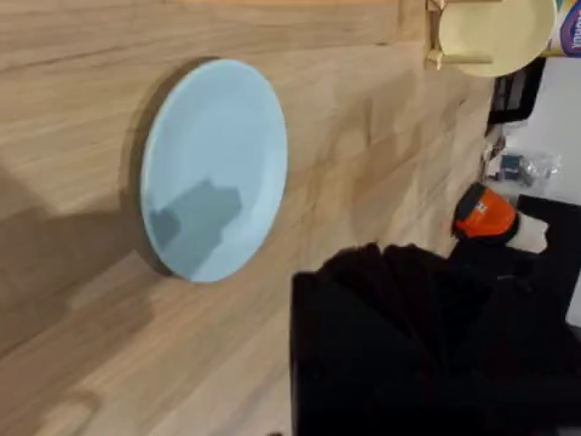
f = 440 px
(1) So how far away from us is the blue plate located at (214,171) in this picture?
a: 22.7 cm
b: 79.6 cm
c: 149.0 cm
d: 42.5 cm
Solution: a
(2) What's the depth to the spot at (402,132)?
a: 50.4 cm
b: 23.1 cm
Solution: a
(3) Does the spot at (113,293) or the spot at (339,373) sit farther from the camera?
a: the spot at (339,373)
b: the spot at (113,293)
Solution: b
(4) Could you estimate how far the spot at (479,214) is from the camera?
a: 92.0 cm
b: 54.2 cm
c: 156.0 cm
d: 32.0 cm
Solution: a
